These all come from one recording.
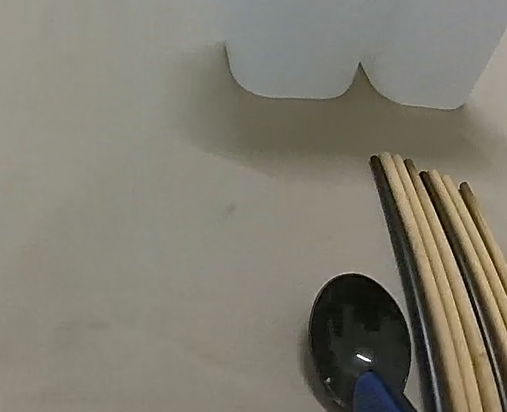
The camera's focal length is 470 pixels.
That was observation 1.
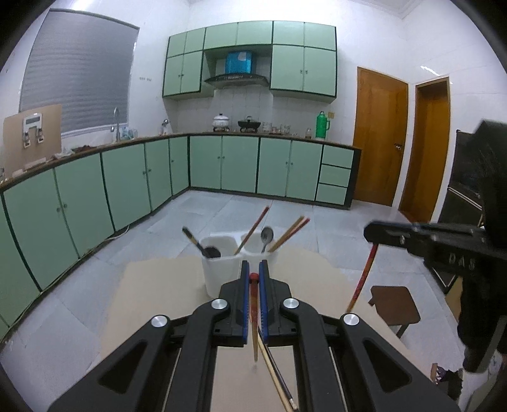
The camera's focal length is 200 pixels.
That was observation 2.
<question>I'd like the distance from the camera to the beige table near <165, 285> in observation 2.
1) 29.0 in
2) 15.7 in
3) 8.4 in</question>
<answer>2</answer>
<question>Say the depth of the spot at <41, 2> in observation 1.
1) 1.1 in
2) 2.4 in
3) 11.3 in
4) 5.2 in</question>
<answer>3</answer>
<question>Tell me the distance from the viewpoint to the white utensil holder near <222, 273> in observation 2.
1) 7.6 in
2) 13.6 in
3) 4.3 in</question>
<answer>2</answer>
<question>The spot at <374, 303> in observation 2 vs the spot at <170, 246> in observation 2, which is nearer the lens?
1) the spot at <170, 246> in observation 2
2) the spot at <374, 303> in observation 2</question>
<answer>2</answer>
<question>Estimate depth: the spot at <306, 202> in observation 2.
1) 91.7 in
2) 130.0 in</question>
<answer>1</answer>
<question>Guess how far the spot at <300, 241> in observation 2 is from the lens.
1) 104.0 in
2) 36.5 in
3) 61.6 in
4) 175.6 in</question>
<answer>3</answer>
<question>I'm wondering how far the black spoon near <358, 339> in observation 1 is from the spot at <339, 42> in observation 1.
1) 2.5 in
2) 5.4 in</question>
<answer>2</answer>
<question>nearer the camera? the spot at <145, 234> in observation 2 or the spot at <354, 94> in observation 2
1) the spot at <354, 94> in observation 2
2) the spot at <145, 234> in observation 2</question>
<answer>2</answer>
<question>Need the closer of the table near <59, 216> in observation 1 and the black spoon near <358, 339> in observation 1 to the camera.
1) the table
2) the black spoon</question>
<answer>2</answer>
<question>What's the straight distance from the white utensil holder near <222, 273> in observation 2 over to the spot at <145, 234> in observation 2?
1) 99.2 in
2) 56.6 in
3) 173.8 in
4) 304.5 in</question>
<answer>2</answer>
